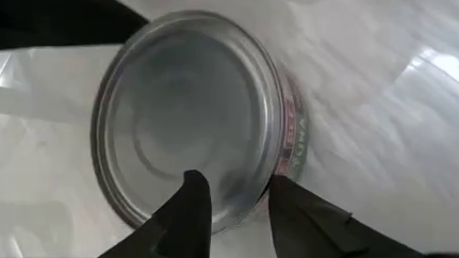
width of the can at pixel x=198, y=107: 84 mm.
